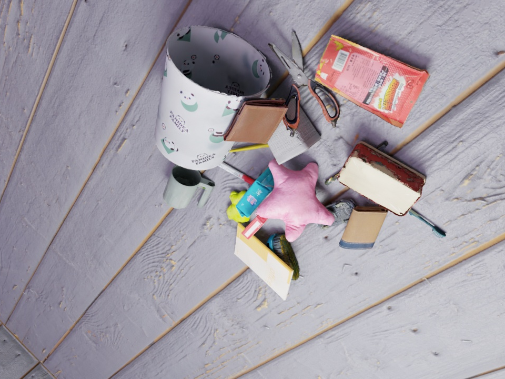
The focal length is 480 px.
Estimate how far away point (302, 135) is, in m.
1.038
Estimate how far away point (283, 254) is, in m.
1.271
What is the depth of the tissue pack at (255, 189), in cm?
120.2
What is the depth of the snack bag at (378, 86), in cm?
95.6
